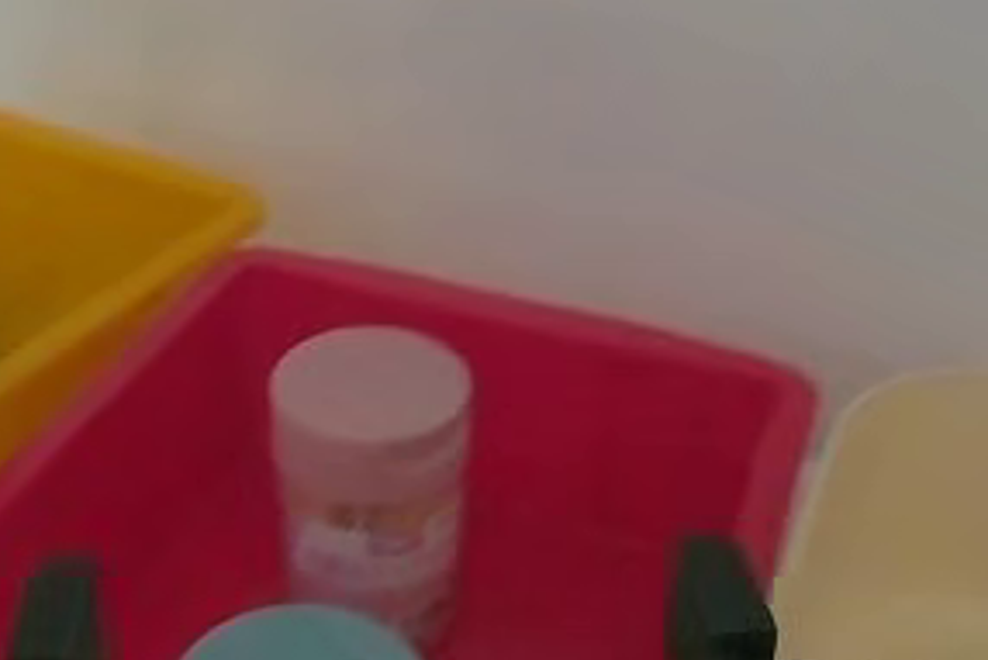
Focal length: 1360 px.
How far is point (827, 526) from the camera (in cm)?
33.2
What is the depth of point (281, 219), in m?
0.530
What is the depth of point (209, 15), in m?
0.503
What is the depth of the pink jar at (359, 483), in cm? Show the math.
Physical span ≈ 4.4 cm
Edges: (282, 479), (461, 490)
Apparent span = √((461 - 282)² + (490 - 479)²) = 179 px
Distance = focal length · physical span / apparent span = 1360 · 4.4 / 179 = 33.4 cm
